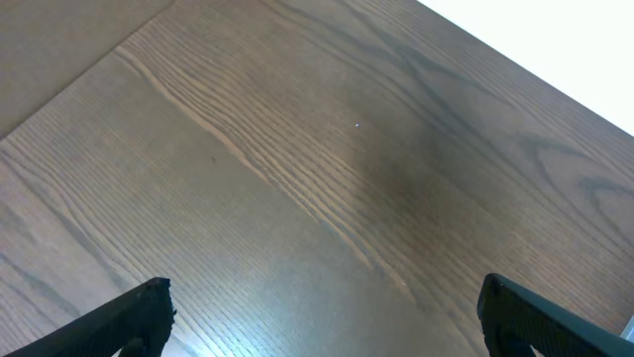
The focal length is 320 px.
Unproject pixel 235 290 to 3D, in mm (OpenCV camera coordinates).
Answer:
(-93, 122, 354)

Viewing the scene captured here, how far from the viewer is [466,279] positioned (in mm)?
362

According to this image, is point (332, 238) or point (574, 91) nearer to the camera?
point (332, 238)

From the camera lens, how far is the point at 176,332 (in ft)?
1.117

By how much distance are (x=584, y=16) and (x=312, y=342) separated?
0.456m

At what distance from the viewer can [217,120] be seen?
414 millimetres

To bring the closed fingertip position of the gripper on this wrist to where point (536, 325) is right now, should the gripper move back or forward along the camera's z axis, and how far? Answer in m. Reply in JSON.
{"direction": "back", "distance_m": 0.024}

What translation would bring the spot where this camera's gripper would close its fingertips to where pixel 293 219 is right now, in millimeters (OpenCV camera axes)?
(-29, 14, 283)

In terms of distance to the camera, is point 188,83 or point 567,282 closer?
point 567,282

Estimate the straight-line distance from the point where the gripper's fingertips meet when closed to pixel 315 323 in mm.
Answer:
278

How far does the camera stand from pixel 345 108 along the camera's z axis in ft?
1.386

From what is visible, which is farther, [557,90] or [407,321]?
[557,90]

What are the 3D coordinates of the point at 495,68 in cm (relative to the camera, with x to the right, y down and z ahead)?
(24.6, -15.4, 44.5)

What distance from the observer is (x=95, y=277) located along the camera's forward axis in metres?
0.355

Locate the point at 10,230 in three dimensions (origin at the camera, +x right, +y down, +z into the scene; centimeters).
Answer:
(-35.7, 5.9, 36.8)

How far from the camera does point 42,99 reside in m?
0.419

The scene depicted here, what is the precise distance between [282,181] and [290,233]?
63 mm

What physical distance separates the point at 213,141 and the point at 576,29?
0.441 m

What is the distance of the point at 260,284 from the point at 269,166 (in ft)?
0.454

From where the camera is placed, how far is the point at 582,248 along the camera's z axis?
0.375 metres

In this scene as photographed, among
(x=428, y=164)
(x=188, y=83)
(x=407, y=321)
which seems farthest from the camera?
(x=188, y=83)

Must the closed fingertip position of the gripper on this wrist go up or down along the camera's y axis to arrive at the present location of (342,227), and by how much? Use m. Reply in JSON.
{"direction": "down", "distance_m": 0.023}

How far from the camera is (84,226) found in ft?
1.217

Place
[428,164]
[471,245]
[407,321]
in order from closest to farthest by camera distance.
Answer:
[407,321]
[471,245]
[428,164]

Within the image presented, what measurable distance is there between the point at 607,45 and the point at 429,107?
195mm

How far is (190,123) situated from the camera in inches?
16.21

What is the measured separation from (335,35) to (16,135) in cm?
43.6
